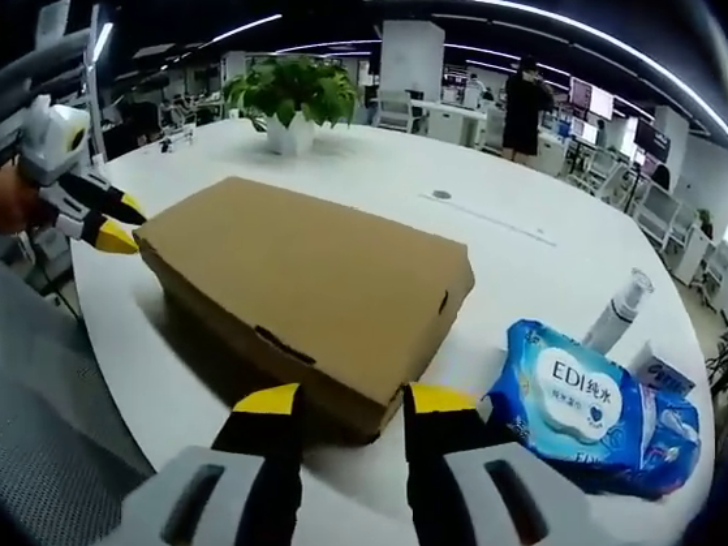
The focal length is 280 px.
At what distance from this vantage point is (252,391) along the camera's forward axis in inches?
7.78

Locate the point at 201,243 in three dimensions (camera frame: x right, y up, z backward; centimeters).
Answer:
(-13.5, 2.4, -19.9)

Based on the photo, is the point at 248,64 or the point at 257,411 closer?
the point at 257,411

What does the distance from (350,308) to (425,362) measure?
0.057m

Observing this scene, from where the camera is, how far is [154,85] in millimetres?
3566

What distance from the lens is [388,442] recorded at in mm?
175

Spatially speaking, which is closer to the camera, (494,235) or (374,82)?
(494,235)

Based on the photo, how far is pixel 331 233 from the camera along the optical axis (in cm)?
21.0

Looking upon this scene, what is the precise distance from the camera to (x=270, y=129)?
670 mm

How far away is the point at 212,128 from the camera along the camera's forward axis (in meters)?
1.225

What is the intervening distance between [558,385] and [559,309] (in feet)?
0.525

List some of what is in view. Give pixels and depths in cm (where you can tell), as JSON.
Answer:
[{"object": "potted plant", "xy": [292, 95], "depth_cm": 56.6}, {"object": "grey mesh chair", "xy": [31, 402]}, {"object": "flat brown cardboard shoe box", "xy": [305, 297], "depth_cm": 15.9}, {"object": "white spray bottle", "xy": [617, 310]}]

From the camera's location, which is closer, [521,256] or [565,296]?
[565,296]

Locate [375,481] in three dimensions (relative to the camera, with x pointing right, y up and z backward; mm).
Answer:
(10, -145, -150)

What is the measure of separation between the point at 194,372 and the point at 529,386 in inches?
11.04

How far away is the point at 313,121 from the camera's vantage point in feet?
2.250

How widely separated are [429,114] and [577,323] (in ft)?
10.396

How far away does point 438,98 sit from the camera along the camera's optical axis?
14.633 feet
